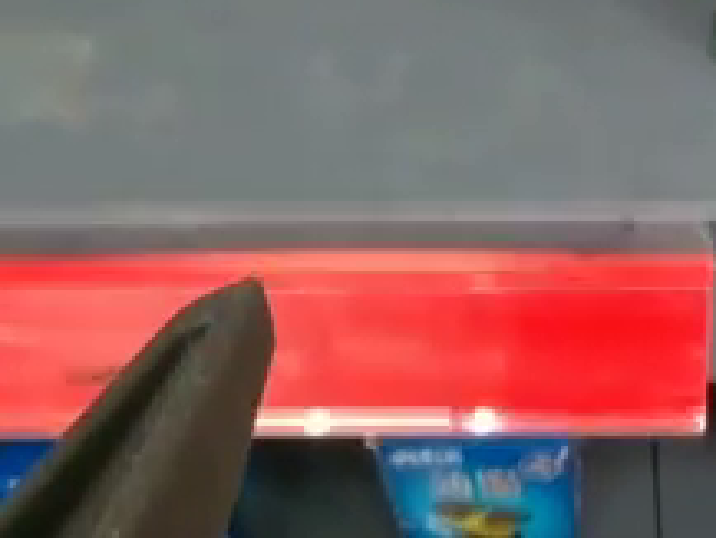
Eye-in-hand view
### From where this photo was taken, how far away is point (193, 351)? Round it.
11 cm

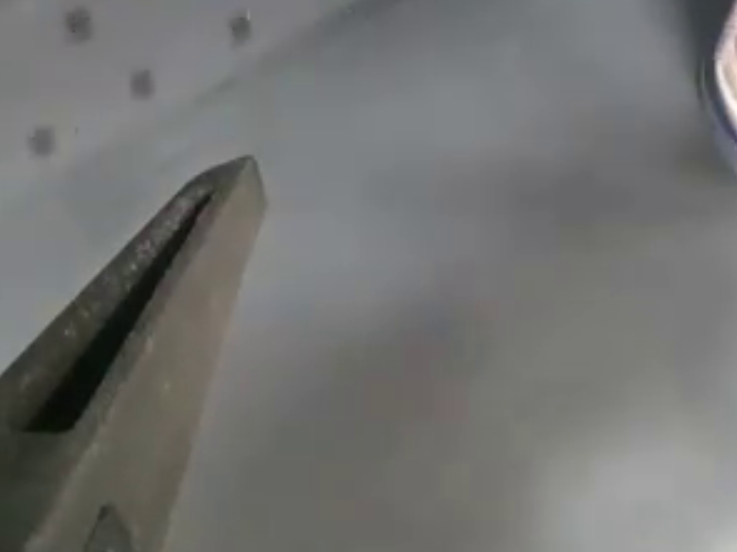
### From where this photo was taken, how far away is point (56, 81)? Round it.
18 cm

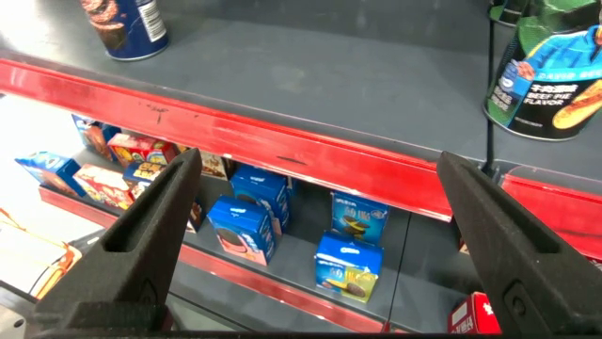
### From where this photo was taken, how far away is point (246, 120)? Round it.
26 cm

